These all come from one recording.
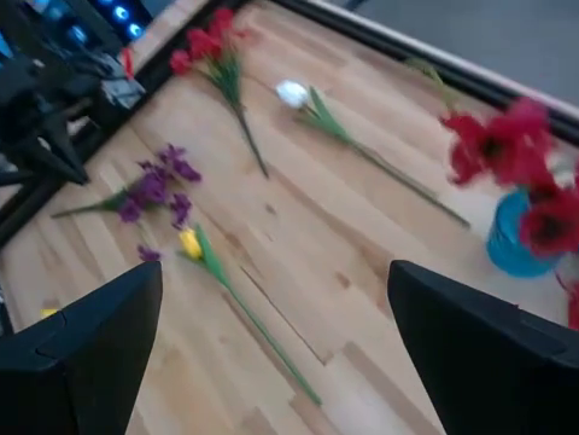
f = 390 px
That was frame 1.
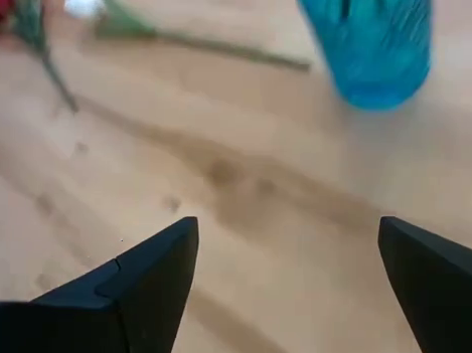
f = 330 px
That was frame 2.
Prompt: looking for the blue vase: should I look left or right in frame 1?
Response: right

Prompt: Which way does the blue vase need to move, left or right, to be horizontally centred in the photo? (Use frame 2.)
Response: left

